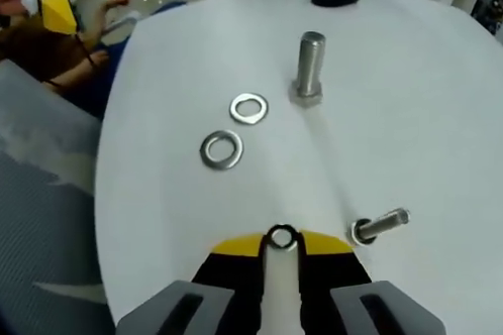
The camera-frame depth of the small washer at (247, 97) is 20.2 cm.
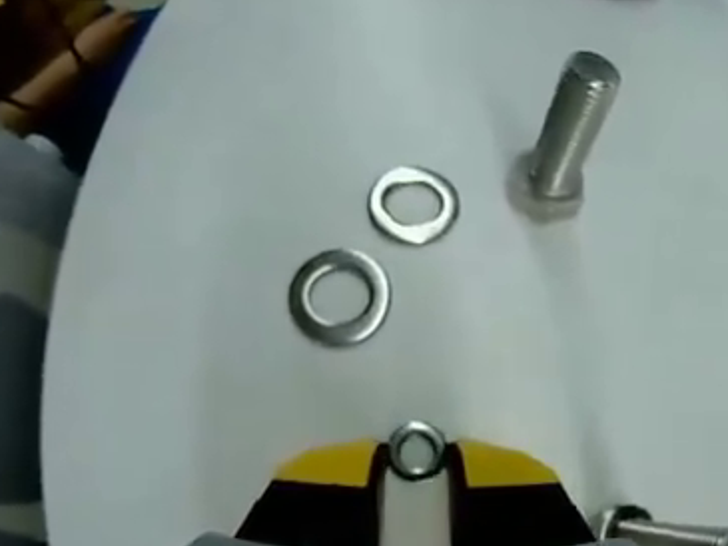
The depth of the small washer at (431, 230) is 16.1 cm.
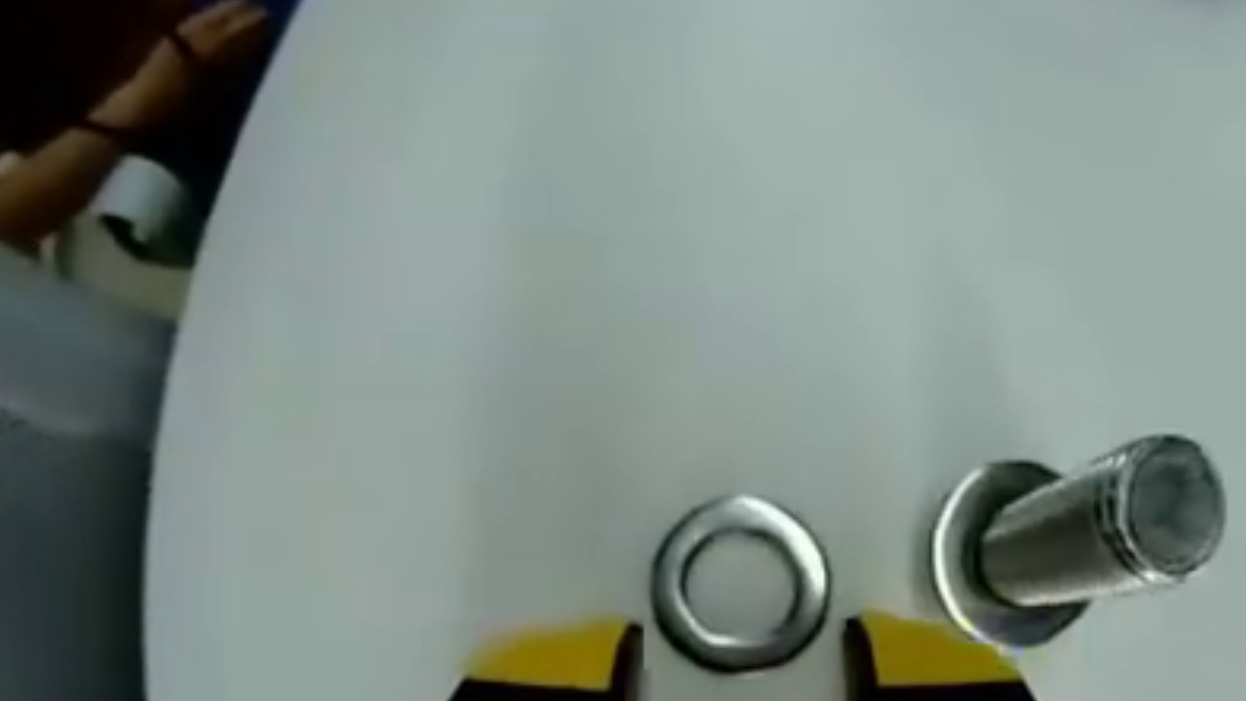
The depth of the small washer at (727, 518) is 13.3 cm.
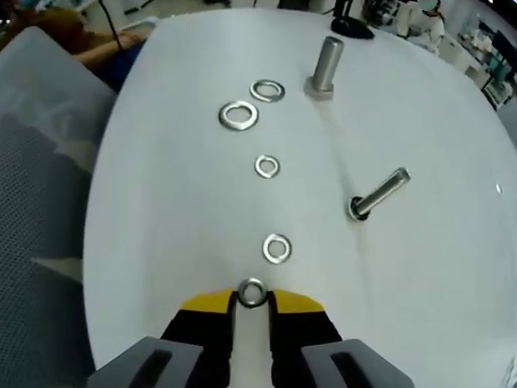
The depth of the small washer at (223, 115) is 17.9 cm.
